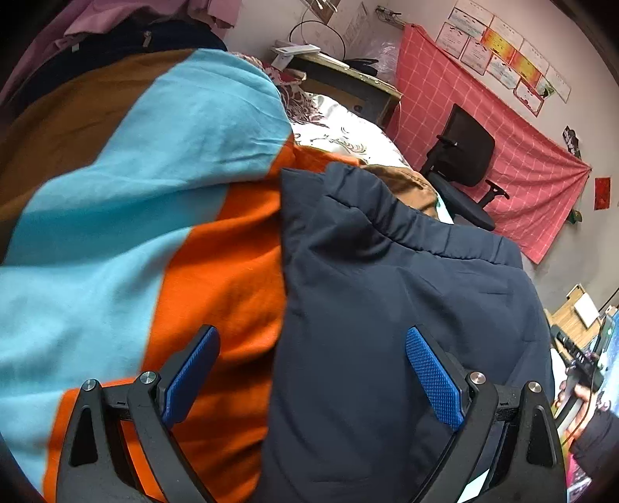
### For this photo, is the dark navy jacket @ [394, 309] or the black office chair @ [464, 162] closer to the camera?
The dark navy jacket, by the look of it.

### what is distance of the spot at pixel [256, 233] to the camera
18.0 cm from the camera.

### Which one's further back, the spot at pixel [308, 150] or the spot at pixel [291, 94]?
The spot at pixel [291, 94] is the more distant one.

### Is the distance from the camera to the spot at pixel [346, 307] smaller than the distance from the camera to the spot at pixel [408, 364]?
No

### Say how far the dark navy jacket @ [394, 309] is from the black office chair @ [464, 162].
Estimated: 154.2 cm.

